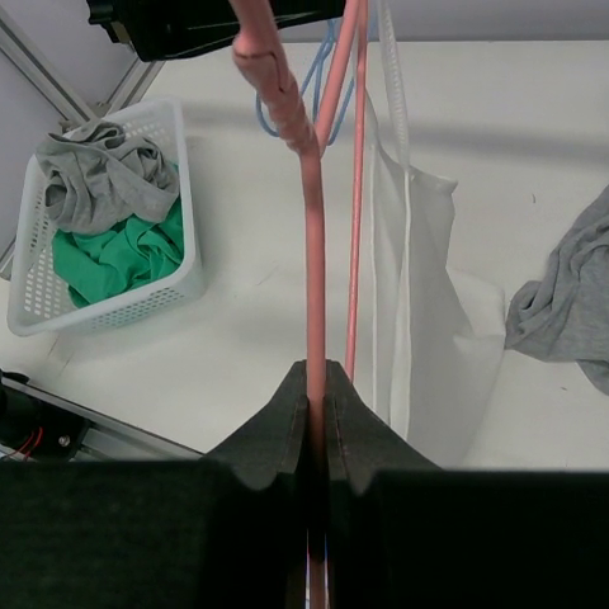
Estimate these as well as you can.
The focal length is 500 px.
Going by the picture, should the cloth @ x=109, y=176 be shifted left or right to make it more off-centre? Answer in JSON.
=> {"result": "left"}
If this photo were printed as a transparency, would the white basket @ x=42, y=307 appear on the left or right when viewed face-down? Answer in JSON.
=> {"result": "right"}
